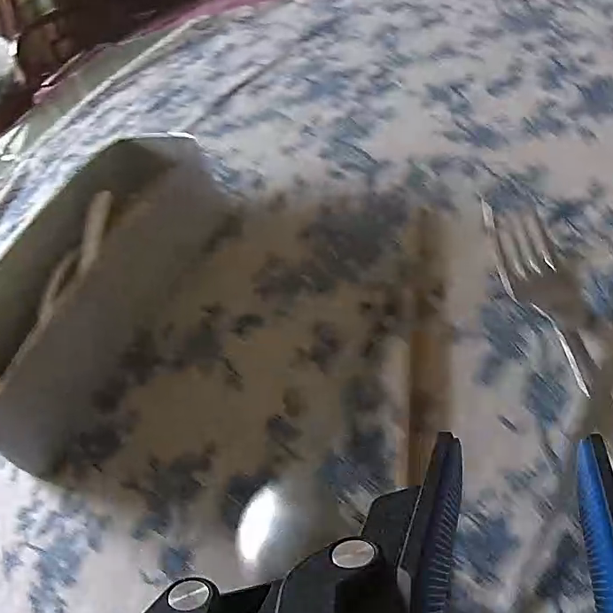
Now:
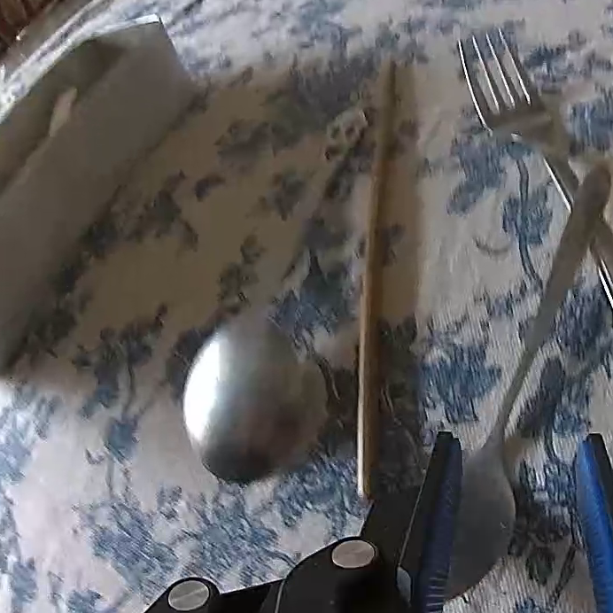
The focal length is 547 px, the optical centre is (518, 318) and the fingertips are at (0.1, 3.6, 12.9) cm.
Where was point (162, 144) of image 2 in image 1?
[199, 268]
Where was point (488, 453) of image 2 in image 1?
[508, 611]
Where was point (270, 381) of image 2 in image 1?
[319, 533]
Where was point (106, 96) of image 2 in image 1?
[145, 215]
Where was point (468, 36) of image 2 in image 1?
[493, 183]
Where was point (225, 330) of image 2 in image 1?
[276, 484]
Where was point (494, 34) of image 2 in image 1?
[518, 182]
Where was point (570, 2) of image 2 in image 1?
[591, 143]
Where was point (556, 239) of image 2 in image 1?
[570, 418]
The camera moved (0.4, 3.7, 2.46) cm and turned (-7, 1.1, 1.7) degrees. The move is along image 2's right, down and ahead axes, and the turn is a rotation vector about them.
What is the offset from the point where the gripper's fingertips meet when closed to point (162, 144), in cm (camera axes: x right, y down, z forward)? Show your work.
In image 1: (199, 268)
Lens distortion: too large to triangulate
Depth: about 23.9 cm
Right of the camera: about -19.3 cm
Down from the camera: about -9.4 cm
Offset = (right, down, depth) - fingertips = (-19.3, -9.4, 23.9) - (0.1, 3.6, 12.9) = (-19.4, -13.0, 11.0) cm
Between the fingers? no
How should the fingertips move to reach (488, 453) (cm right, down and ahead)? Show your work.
In image 1: (508, 611)
Lens distortion: too large to triangulate
Depth: about 14.0 cm
Right of the camera = (x - centre x) * depth / focal length = (488 - 518) * 14.0 / 547 = -0.8 cm
Down from the camera = (y - centre y) * depth / focal length = (453 - 318) * 14.0 / 547 = 3.5 cm
Offset = (right, down, depth) - fingertips = (-0.8, 3.5, 14.0) - (0.1, 3.6, 12.9) = (-0.9, -0.1, 1.1) cm
Between the fingers? maybe
